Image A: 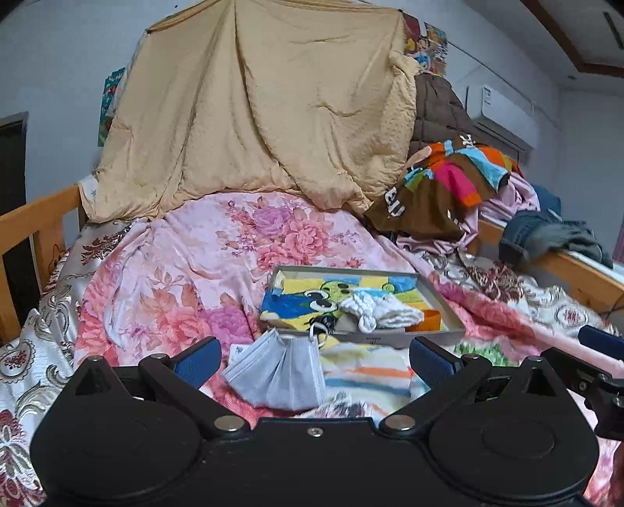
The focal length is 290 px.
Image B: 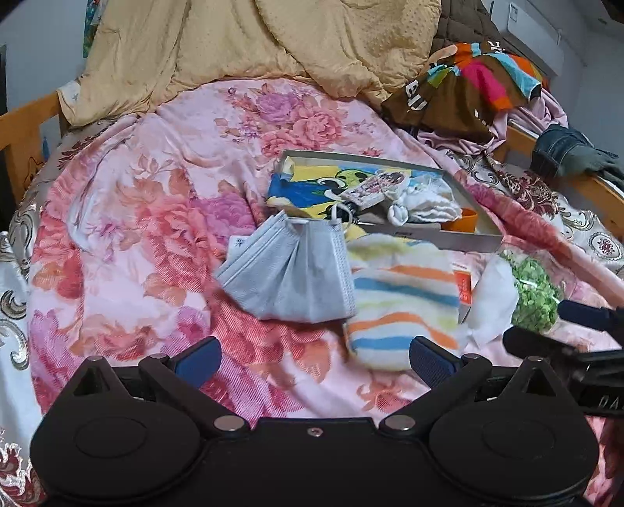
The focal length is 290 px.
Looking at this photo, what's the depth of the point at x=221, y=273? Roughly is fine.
0.23m
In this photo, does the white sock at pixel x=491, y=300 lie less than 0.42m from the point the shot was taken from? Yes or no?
yes
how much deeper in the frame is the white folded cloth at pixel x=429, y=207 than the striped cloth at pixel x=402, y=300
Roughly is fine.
0.11m
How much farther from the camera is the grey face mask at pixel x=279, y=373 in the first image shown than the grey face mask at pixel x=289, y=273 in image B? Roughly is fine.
0.07m
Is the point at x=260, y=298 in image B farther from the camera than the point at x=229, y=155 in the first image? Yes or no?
no
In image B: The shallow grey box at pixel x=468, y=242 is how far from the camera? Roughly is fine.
0.39m
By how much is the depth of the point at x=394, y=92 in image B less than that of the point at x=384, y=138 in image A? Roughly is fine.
0.22m
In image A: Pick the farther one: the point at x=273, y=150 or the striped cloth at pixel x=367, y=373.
the point at x=273, y=150
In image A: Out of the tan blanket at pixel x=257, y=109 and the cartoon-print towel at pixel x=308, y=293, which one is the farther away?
the tan blanket
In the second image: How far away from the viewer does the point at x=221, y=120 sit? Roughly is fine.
0.59m
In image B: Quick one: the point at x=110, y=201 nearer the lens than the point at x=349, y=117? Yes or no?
yes
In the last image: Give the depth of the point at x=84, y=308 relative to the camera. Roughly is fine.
0.16m
